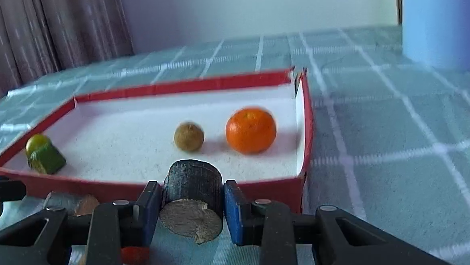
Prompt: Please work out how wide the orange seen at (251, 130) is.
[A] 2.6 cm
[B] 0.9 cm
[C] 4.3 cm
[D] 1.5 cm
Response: C

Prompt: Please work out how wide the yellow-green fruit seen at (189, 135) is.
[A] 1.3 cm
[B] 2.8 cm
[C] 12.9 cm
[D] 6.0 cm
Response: B

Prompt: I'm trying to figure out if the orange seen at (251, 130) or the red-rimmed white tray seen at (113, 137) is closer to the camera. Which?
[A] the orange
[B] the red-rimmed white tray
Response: A

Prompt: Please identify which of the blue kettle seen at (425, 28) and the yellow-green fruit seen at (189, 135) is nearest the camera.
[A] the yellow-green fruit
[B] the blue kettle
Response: A

